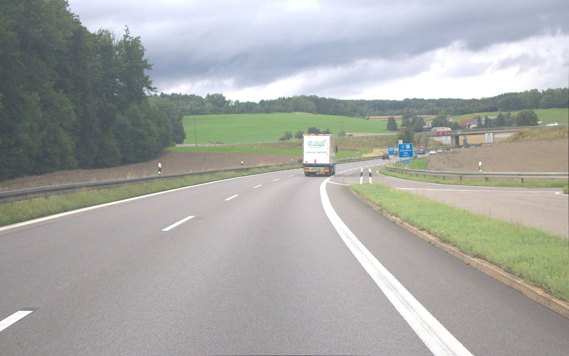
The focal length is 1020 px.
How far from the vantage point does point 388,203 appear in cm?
3201

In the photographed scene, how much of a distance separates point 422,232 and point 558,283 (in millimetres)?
10701

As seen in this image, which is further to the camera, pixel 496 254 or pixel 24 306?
pixel 496 254

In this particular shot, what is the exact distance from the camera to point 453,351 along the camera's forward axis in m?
8.28

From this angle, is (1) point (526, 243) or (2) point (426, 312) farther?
(1) point (526, 243)

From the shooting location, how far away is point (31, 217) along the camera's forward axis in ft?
85.0

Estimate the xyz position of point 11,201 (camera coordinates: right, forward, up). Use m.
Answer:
(-6.59, 24.64, -0.65)

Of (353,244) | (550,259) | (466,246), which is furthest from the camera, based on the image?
(353,244)

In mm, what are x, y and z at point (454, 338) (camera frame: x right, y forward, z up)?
(1493, 8818, -1418)

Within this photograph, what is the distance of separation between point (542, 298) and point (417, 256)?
565 cm

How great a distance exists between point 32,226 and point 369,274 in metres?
12.2

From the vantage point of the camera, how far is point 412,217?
78.7 ft

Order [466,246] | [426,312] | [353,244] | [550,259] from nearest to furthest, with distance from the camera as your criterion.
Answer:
[426,312] < [550,259] < [466,246] < [353,244]

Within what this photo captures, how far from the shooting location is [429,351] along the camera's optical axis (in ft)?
27.2

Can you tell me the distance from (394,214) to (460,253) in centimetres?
1117

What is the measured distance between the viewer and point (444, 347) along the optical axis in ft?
27.8

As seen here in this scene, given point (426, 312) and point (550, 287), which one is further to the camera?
point (550, 287)

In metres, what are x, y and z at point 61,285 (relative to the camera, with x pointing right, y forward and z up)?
(-2.71, 12.43, -1.35)

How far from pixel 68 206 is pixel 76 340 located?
72.2ft

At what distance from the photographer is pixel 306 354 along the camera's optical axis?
8064mm

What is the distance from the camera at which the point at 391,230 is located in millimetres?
22391

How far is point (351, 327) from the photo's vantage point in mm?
9418

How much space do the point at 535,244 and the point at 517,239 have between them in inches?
17.5
